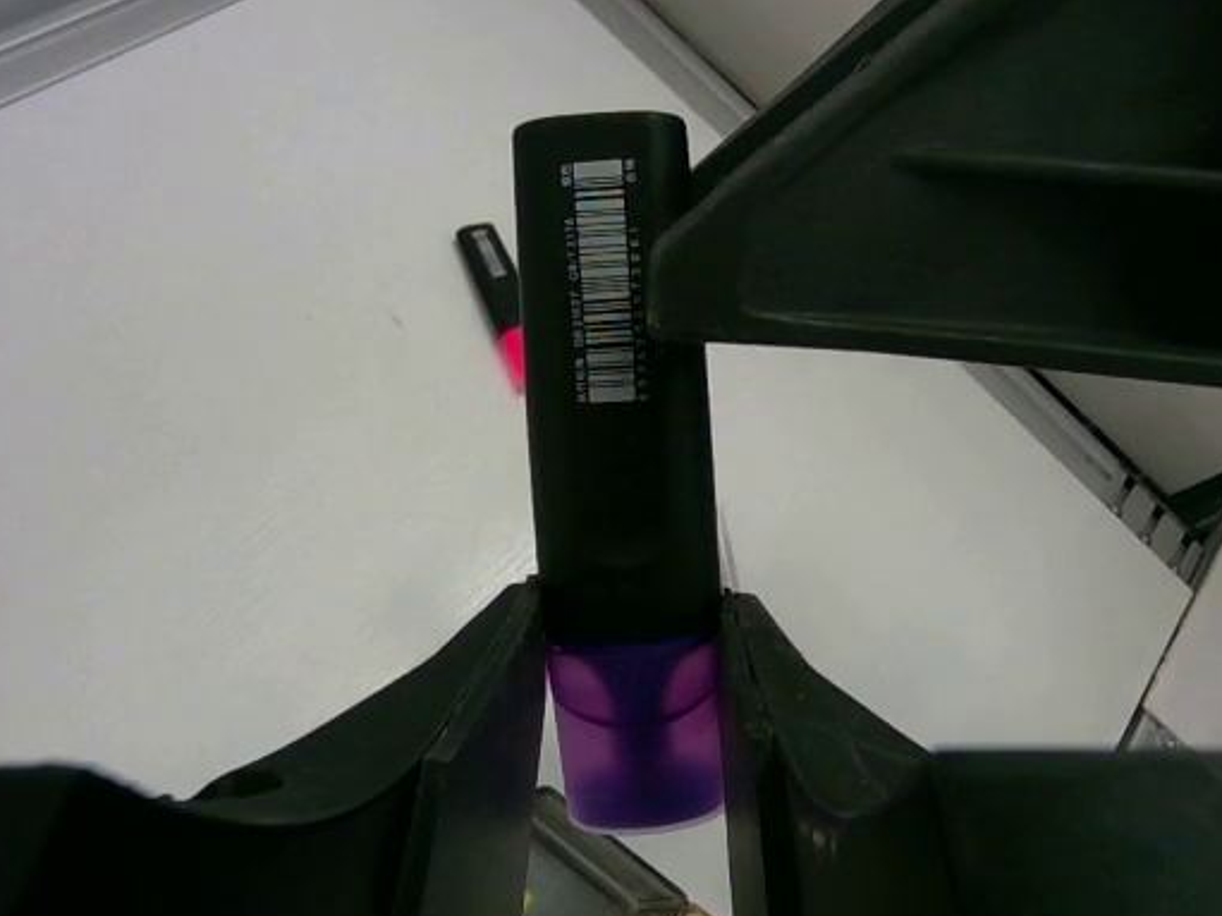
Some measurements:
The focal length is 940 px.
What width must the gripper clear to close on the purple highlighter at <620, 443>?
about 2.5 centimetres

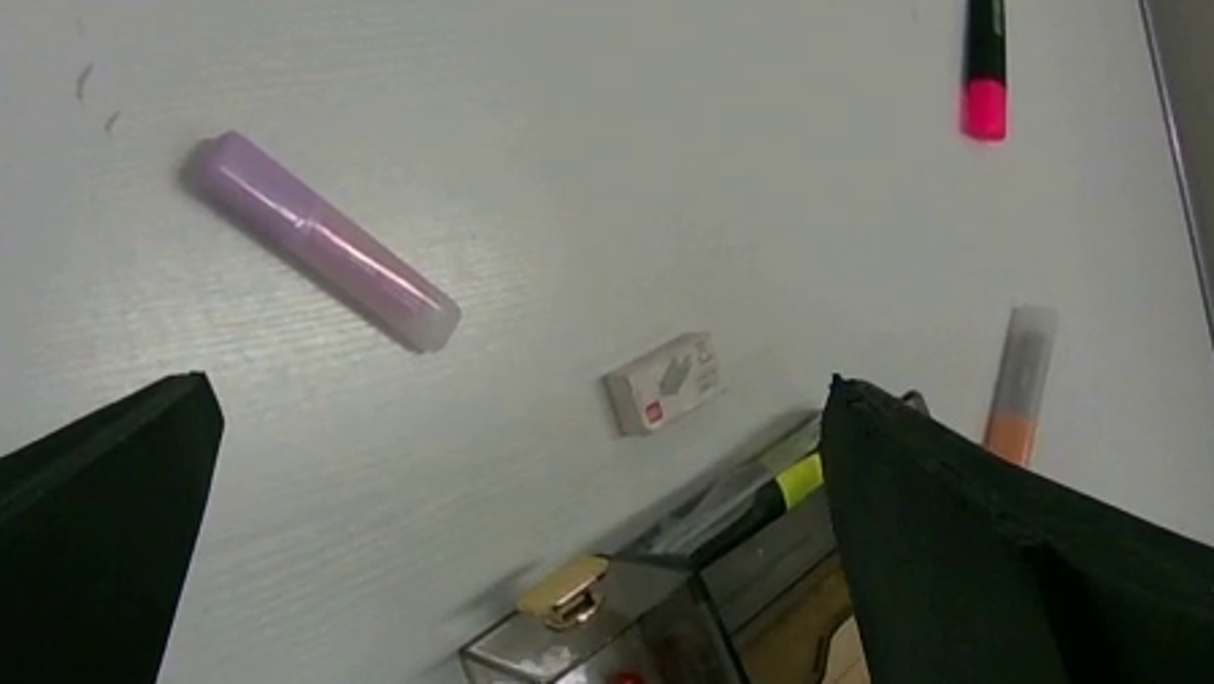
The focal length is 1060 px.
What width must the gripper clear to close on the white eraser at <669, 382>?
about 3.3 centimetres

